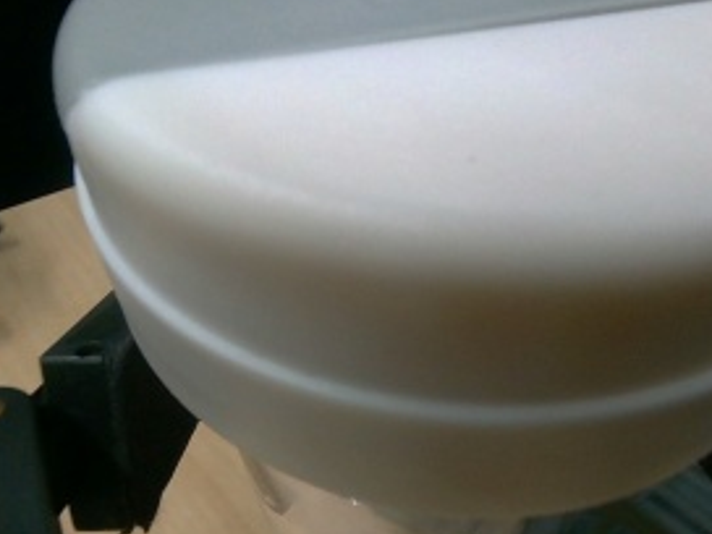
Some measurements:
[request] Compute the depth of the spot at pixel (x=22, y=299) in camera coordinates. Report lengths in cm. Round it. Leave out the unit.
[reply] 34
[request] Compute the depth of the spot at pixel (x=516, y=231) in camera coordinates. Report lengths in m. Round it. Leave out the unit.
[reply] 0.04
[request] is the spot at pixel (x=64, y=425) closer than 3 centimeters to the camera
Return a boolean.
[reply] false
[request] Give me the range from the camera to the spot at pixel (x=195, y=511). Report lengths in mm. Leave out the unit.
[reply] 233
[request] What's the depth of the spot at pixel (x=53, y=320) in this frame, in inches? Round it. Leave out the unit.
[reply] 13
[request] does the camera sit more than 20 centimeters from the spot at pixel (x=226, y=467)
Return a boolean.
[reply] true
